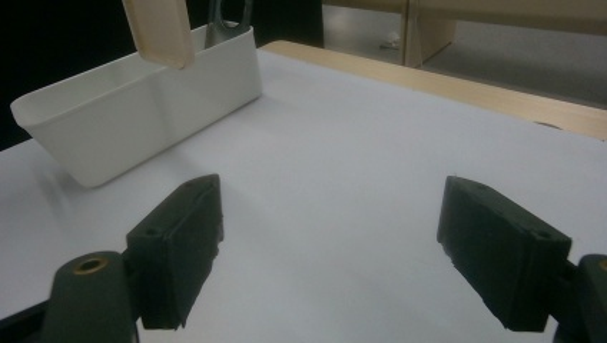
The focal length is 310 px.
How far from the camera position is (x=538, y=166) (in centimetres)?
28.3

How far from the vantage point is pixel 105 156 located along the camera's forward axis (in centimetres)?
33.7

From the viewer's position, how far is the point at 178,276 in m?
0.069

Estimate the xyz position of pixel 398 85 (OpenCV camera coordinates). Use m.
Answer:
(0.147, -0.134, 0.474)

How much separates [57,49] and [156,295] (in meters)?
0.873

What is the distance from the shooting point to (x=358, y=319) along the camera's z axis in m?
0.206

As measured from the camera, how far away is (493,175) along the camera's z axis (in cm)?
28.4

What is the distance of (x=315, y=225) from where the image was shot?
269 mm

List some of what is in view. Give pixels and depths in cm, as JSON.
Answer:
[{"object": "bin", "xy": [135, 113], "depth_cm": 33.9}]

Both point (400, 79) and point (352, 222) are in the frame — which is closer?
point (352, 222)

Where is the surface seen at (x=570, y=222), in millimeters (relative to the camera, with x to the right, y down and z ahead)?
(206, 38, 236)

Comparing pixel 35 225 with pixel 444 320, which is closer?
pixel 444 320

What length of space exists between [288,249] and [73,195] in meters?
0.266

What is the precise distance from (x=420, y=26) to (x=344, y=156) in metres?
1.755

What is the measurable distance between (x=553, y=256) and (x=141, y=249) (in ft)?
0.283

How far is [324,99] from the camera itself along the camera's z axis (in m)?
0.429

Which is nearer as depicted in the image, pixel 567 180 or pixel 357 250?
pixel 357 250

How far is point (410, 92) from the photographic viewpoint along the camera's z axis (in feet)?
1.347
